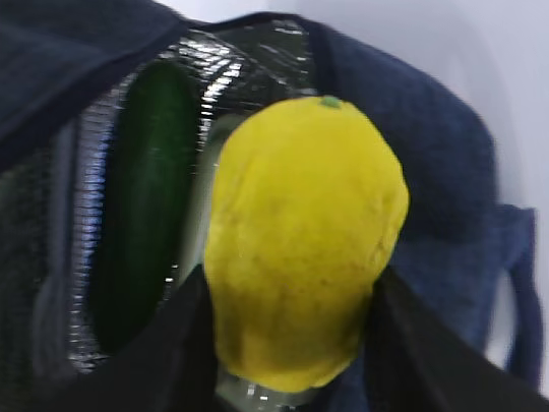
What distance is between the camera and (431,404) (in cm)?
6.9

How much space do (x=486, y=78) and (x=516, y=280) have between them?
9.3 cm

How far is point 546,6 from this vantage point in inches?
8.18

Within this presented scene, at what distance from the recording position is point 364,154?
9.7cm

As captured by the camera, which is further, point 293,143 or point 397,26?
point 397,26

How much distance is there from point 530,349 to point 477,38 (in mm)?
143

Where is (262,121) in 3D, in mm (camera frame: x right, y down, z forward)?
(-2, -17, 101)

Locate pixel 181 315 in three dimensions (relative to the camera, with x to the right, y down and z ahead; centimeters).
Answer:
(-1.7, 2.1, 9.5)

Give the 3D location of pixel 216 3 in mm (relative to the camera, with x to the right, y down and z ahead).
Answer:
(-39, -137, 337)

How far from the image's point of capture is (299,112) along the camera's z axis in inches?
3.96

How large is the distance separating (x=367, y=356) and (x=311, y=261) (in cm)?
3.2

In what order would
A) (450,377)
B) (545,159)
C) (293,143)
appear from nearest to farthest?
(450,377)
(293,143)
(545,159)

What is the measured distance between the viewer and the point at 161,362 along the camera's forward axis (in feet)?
0.265

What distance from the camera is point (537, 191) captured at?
0.709 feet

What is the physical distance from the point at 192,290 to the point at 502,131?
0.177 meters

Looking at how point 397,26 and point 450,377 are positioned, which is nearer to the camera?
point 450,377

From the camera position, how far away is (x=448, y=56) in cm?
23.7

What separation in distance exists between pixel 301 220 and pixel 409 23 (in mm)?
190

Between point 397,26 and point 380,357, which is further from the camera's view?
point 397,26

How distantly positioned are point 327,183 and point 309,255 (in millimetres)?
15

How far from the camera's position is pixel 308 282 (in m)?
0.099

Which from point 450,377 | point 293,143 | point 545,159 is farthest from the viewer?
point 545,159

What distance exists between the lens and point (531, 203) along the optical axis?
0.716 ft
